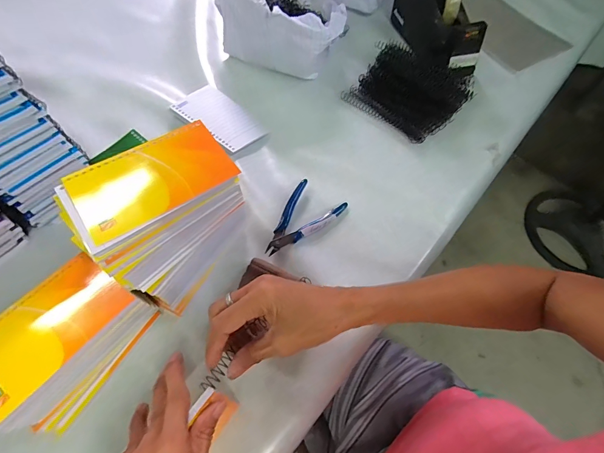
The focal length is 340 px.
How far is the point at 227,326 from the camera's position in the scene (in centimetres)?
27.9

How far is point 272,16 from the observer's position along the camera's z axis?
493 millimetres

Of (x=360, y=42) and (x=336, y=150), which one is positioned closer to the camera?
(x=336, y=150)

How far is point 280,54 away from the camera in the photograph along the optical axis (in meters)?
0.566

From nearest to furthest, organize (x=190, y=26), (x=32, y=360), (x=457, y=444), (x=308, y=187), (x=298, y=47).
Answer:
(x=32, y=360), (x=457, y=444), (x=308, y=187), (x=298, y=47), (x=190, y=26)

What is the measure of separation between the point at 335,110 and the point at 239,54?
0.687ft

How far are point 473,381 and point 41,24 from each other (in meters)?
1.477

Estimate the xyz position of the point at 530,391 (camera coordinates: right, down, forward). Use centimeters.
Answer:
(74.1, 53.5, 104.8)

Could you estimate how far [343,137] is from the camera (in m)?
0.541

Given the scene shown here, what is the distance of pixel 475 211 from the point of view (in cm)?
130.3

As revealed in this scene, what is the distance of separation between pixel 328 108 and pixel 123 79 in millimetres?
338

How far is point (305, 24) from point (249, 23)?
3.73 inches

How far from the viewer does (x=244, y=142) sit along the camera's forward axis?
0.507 meters

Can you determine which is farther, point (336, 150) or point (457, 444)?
point (336, 150)

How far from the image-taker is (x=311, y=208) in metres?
0.467

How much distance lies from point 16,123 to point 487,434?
1.924 ft

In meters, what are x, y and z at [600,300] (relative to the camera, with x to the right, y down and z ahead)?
(0.244, 0.060, 0.260)

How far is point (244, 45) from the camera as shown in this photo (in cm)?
59.9

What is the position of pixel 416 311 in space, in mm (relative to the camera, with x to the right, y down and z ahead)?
(107, 79, 310)

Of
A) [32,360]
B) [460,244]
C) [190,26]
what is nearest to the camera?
[32,360]

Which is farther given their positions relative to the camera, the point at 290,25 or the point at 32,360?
the point at 290,25

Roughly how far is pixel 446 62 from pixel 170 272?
1.755 feet

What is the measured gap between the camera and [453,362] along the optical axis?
120.3 centimetres
